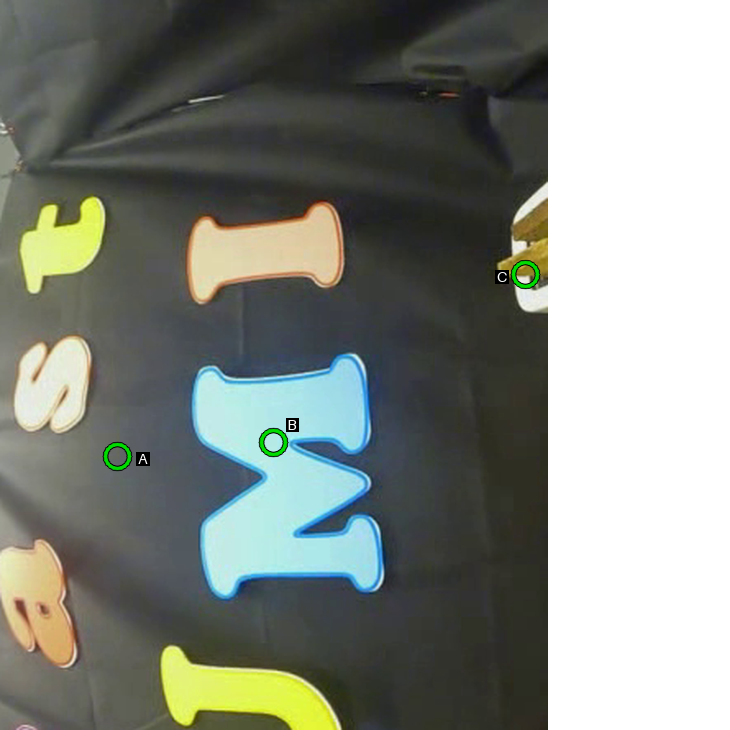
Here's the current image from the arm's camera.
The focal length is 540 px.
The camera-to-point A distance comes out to 0.90 m.
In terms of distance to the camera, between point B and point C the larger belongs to point B.
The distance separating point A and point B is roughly 0.33 m.
